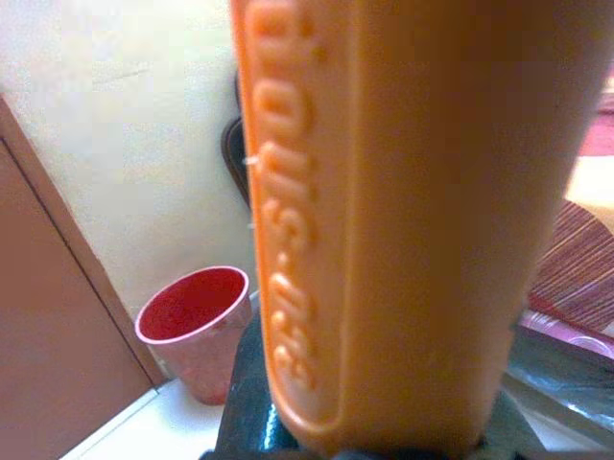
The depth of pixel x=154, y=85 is 36 in.
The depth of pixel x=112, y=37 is 33 in.
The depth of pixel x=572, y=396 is 28 in.
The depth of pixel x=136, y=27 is 34 in.
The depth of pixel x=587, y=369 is 25 in.
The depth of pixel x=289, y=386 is 3 in.
